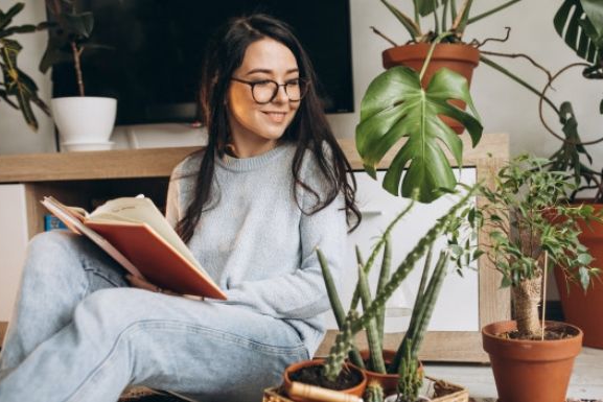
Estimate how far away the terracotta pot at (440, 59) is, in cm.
128.7
